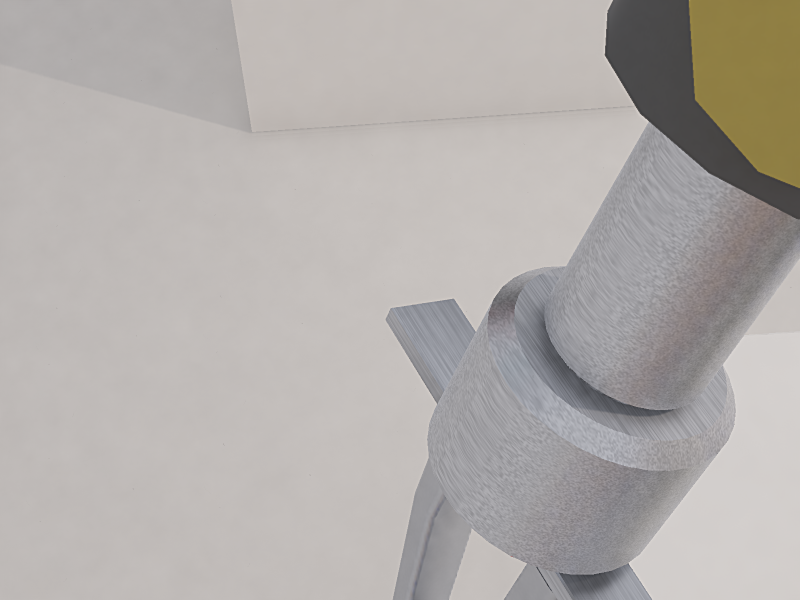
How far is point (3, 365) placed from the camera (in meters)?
1.753

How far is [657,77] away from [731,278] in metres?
0.053

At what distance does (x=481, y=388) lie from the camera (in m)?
0.324

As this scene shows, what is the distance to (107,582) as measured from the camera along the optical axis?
160.3cm

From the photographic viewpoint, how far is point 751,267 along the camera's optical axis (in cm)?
28.2

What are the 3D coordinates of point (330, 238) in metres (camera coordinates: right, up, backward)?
(-0.094, 0.083, -1.850)

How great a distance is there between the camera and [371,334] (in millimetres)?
1773

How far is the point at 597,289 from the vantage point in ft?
0.988

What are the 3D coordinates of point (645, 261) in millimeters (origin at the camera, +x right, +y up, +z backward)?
(52, 8, -289)

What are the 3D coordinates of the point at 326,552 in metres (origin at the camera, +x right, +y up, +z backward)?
(-0.087, -0.298, -1.620)

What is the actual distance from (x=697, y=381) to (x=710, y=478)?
1.476 feet

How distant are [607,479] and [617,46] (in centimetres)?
10.1

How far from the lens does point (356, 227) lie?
1.859m

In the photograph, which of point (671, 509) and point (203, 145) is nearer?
point (671, 509)

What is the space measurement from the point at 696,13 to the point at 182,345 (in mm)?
1594

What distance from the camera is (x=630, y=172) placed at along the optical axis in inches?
11.48

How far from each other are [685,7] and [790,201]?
0.040 m

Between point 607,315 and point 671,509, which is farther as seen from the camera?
point 671,509

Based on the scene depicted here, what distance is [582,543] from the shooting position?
328mm

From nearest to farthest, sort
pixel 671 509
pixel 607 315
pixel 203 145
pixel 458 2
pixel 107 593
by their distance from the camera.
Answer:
pixel 607 315, pixel 671 509, pixel 107 593, pixel 458 2, pixel 203 145

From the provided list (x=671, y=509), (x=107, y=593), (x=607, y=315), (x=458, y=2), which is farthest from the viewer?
(x=458, y=2)

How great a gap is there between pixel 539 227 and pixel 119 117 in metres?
0.619
